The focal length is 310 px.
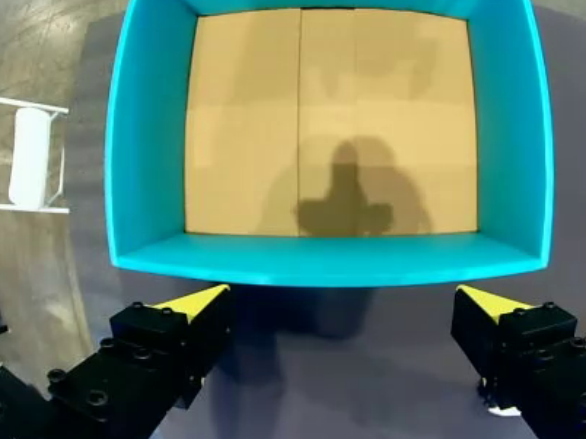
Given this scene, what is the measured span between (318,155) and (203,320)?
26.5 cm

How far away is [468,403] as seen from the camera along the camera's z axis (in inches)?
14.00

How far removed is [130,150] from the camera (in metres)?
0.257

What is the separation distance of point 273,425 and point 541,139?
50.4 cm

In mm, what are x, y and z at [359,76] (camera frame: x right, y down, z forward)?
(72, -161, 315)

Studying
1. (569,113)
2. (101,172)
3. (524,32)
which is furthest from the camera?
(101,172)

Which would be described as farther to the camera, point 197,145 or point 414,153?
point 197,145

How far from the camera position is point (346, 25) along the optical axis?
1.011ft

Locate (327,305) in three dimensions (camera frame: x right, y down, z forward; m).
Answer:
(0.039, 0.104, 0.362)

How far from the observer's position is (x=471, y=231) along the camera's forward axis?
319 millimetres

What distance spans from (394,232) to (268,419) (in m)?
0.344

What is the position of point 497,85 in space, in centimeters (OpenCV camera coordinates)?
(20.4, -13.2, 23.9)

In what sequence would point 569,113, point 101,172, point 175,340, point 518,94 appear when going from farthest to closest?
1. point 101,172
2. point 569,113
3. point 518,94
4. point 175,340

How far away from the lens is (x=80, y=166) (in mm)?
401

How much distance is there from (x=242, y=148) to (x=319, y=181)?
9.8 cm

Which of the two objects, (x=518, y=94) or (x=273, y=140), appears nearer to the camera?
(x=518, y=94)

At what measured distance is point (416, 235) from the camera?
1.078 feet

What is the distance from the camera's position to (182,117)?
0.350m

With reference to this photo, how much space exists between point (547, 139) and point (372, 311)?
269mm

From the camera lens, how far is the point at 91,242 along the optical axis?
16.36 inches

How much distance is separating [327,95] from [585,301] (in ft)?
1.623

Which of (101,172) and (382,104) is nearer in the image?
(382,104)

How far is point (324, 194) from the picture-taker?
0.340m
